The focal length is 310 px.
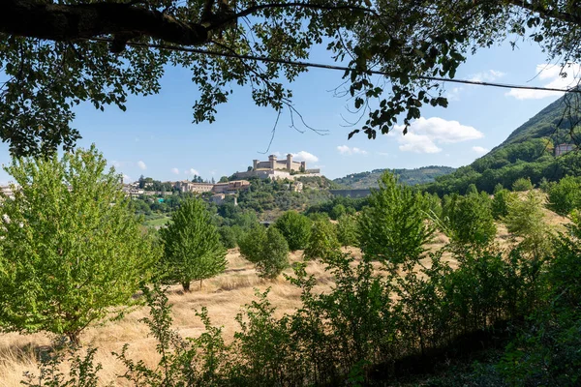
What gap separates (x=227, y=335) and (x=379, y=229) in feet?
32.5

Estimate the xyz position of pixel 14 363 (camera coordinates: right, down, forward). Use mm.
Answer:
(-6112, 3757, 6871)

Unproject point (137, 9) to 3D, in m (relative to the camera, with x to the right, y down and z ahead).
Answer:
(-1.08, -1.31, 2.21)

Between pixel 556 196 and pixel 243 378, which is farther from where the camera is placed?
pixel 556 196

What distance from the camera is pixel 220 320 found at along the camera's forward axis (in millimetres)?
11555

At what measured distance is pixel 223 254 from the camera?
874 inches

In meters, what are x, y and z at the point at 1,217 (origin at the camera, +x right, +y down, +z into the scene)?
(-7.73, 0.63, 8.31)

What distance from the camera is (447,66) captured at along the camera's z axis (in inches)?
85.2

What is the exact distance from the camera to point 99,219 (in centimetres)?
870

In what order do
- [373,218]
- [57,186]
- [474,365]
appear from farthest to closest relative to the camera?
[373,218] → [57,186] → [474,365]

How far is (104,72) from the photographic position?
437 cm

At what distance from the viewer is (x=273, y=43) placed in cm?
495

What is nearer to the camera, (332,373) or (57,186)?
(332,373)

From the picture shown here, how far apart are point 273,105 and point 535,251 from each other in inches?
536

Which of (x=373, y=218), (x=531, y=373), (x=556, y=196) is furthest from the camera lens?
(x=556, y=196)

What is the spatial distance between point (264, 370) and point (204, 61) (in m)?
4.64

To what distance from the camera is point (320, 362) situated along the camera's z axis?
383 cm

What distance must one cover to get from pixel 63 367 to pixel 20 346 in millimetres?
5197

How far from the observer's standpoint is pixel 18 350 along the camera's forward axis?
907 centimetres

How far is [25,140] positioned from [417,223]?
15.6 m

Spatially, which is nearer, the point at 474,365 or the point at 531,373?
the point at 531,373

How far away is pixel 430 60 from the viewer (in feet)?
7.54

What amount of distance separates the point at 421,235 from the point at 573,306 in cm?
1260
